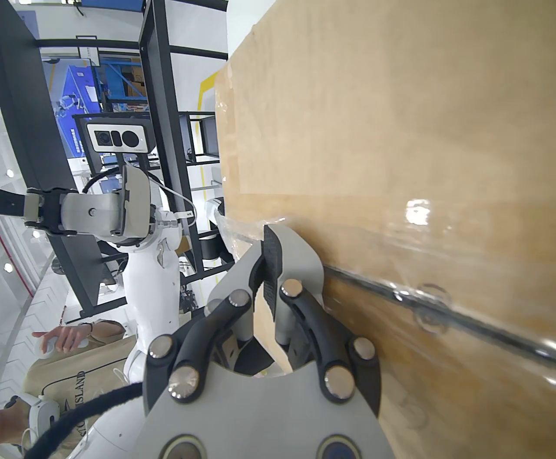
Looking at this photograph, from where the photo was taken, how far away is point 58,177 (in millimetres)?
578

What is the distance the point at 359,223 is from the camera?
0.282ft

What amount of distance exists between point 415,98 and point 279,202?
8.2 cm

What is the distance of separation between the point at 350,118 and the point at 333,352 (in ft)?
0.271

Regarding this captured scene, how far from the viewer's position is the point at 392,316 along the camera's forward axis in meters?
0.083

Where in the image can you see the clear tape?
[417,247]

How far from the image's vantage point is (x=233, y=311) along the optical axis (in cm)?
8.1

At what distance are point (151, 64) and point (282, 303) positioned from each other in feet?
2.708

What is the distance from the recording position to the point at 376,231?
8.0 centimetres

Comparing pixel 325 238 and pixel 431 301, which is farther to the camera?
pixel 325 238

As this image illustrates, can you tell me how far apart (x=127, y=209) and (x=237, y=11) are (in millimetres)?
456

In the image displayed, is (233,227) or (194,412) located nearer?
(194,412)

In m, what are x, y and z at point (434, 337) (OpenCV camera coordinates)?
(0.057, 0.037, 0.071)

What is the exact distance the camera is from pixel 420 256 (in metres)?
0.069

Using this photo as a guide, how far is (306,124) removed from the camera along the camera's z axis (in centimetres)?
9.7

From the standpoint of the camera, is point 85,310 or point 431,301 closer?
point 431,301

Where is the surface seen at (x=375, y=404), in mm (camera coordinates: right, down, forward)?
(30, 48, 57)

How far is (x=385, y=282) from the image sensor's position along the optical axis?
0.270 feet
